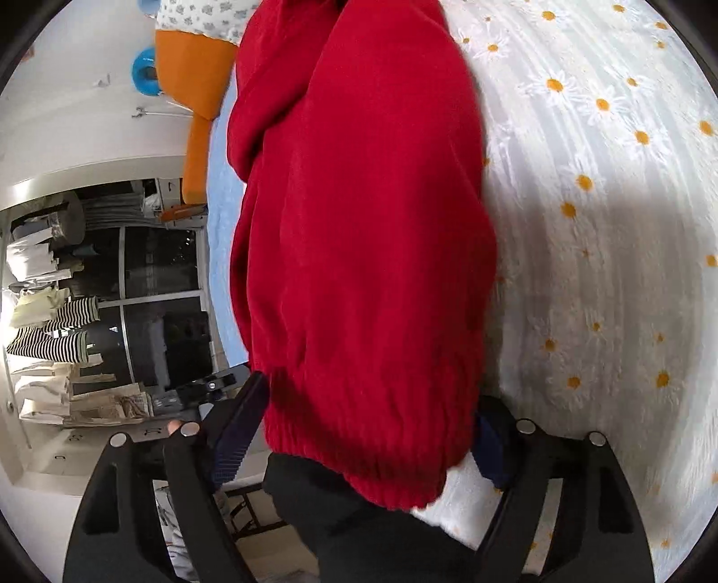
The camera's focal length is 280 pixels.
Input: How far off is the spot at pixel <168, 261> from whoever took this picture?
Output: 232.8cm.
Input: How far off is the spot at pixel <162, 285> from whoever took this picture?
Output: 228.5cm.
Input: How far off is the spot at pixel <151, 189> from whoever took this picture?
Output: 155.6cm.
